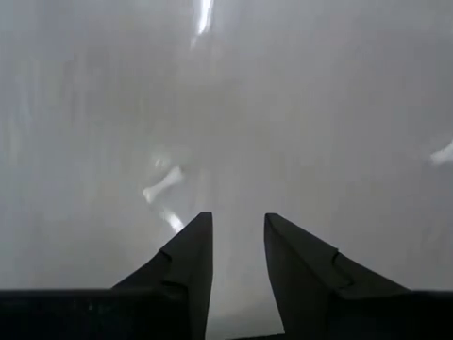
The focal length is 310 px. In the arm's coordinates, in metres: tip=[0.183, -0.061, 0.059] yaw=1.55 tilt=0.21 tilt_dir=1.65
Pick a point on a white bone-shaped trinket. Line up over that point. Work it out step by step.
White bone-shaped trinket: pixel (162, 185)
Spot straight below the gripper: (206, 171)
Offset right in the picture ~ -0.025 m
Offset up in the picture ~ -0.007 m
Picture right, in the arm's axes = (cos(yaw), sin(yaw)) = (cos(1.55), sin(1.55)) = (0.021, 1.000)
Picture up, in the arm's axes = (-sin(yaw), cos(yaw)) = (-1.000, 0.021)
Move = offset right * picture right + offset up * picture up = -0.025 * (0.021, 1.000) + (-0.007) * (-1.000, 0.021) = (0.006, -0.025) m
New position = tip + move = (0.183, -0.061) + (0.006, -0.025) = (0.189, -0.086) m
Length of the move = sqrt(0.006**2 + (-0.025)**2) = 0.026 m
Lined up before moving (within 0.02 m)? 0.026 >= 0.02, so no
